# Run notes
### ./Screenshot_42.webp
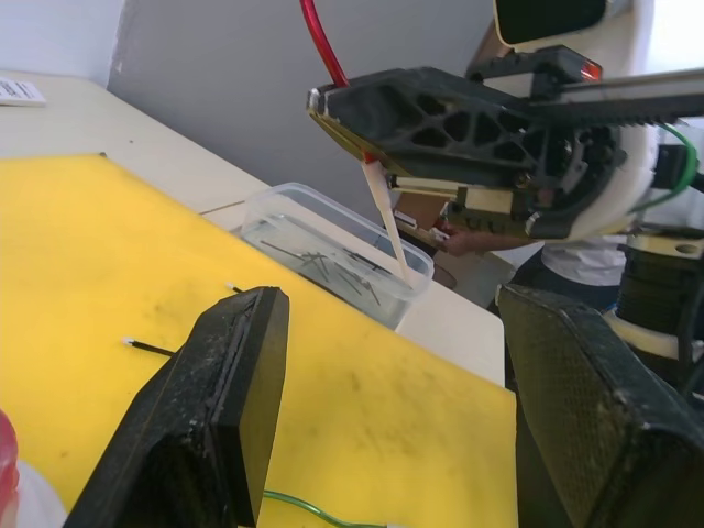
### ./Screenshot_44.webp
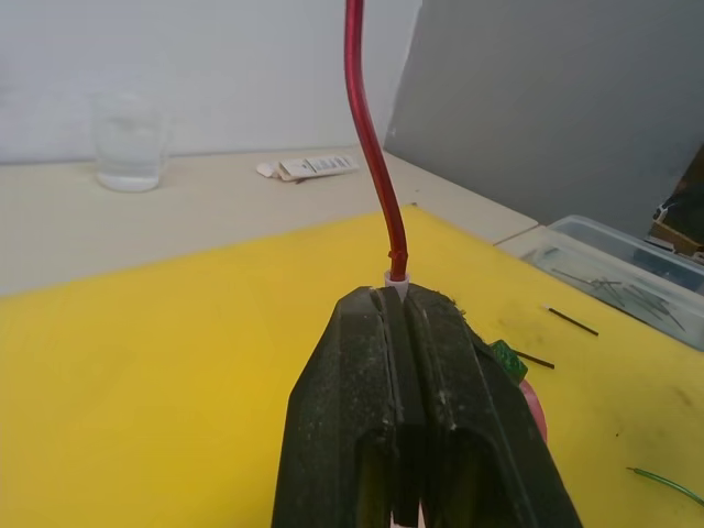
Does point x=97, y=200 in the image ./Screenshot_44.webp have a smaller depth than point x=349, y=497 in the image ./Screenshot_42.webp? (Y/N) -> N
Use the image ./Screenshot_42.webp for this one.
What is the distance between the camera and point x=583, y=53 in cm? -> Around 14.1 cm
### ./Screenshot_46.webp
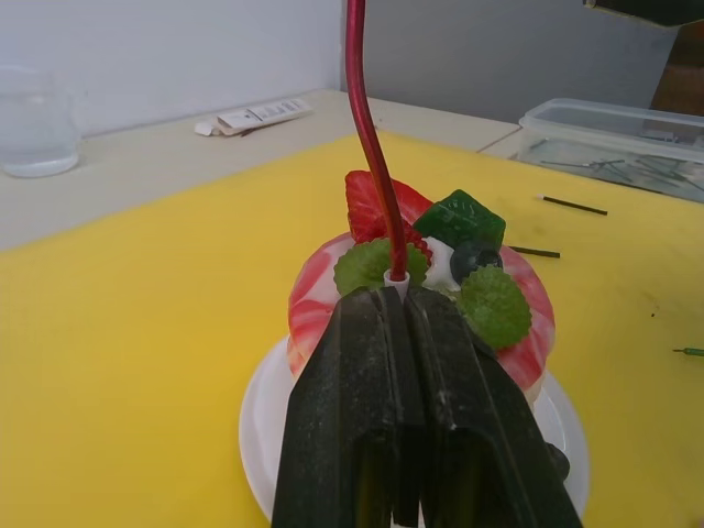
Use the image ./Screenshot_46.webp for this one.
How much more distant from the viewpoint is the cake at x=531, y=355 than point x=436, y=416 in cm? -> Around 5.2 cm
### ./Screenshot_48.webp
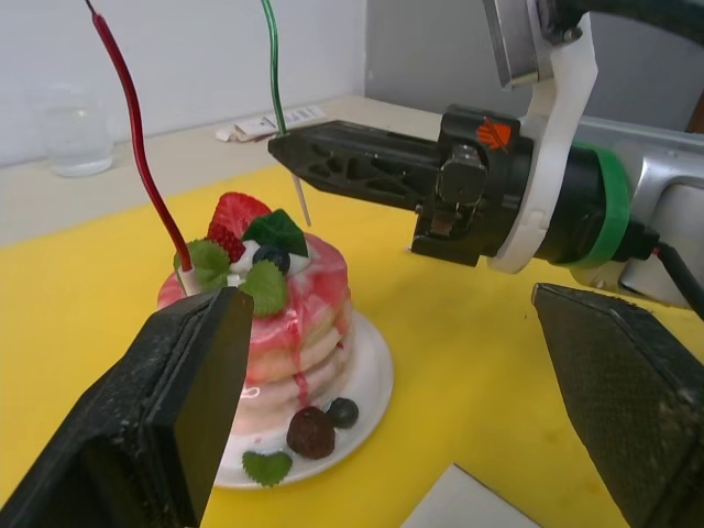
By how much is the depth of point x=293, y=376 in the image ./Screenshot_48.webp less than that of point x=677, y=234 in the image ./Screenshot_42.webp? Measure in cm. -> 5.4 cm
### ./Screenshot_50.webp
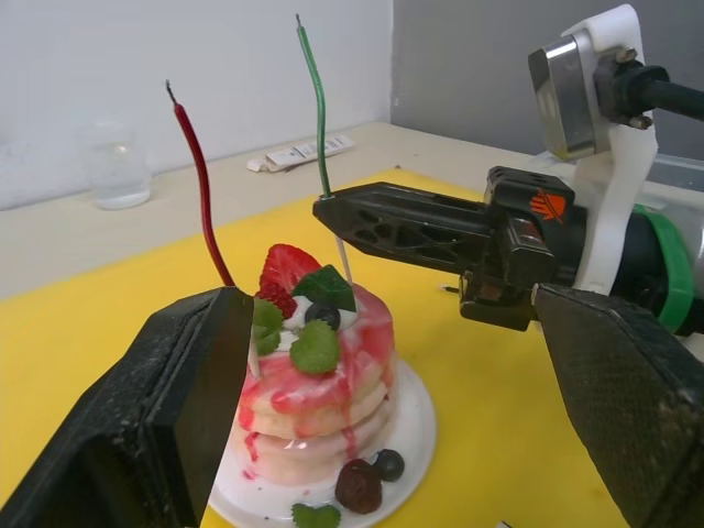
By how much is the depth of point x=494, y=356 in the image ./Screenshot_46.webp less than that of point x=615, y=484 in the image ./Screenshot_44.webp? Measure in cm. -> 18.4 cm
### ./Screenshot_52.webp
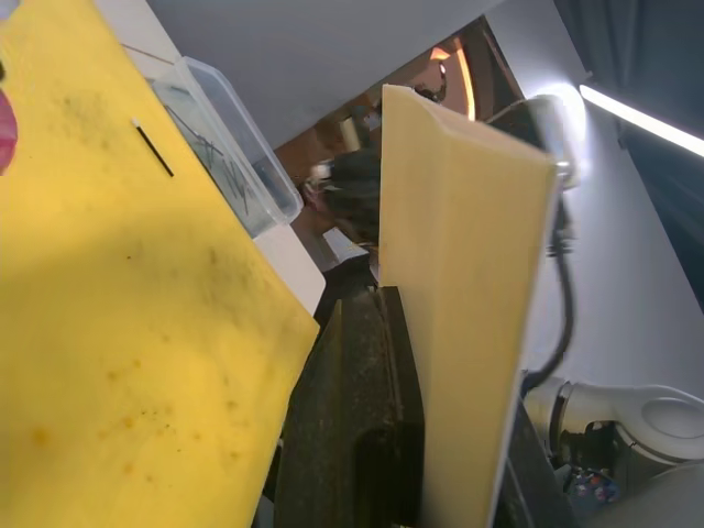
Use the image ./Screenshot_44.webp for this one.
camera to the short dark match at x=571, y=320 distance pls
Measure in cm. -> Around 40.9 cm
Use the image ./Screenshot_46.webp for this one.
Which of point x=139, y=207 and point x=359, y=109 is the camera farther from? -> Point x=139, y=207
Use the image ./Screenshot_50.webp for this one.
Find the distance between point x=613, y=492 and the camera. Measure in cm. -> Around 7.2 cm
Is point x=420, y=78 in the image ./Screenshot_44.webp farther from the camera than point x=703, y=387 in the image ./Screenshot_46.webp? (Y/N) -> Y
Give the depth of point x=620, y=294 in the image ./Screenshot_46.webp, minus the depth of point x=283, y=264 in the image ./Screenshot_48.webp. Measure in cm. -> 7.9 cm
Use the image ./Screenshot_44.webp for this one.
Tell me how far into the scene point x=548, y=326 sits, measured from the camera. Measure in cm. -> Around 39.6 cm
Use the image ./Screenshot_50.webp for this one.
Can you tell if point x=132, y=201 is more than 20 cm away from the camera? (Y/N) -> Y
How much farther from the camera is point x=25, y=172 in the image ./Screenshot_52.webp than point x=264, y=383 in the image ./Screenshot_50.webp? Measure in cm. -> 6.6 cm
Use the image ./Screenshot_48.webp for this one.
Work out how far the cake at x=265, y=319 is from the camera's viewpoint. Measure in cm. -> Around 16.3 cm
